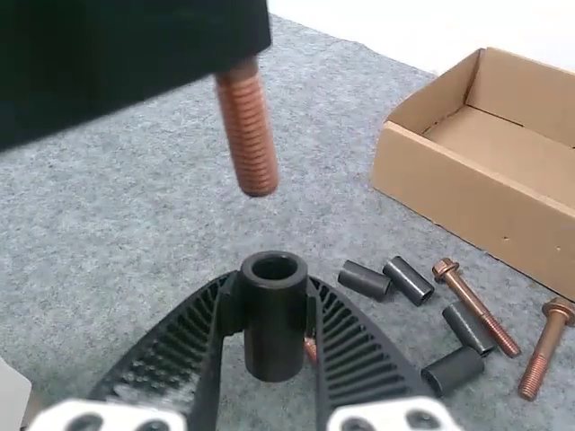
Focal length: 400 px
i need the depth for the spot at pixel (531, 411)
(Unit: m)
It's about 0.24 m away.
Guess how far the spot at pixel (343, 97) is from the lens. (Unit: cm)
Approximately 46 cm.
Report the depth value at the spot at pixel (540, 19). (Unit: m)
That's 0.40 m.
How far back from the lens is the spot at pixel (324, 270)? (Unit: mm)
Depth: 302 mm.
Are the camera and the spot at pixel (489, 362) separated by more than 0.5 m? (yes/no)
no
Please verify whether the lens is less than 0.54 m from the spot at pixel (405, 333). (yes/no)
yes
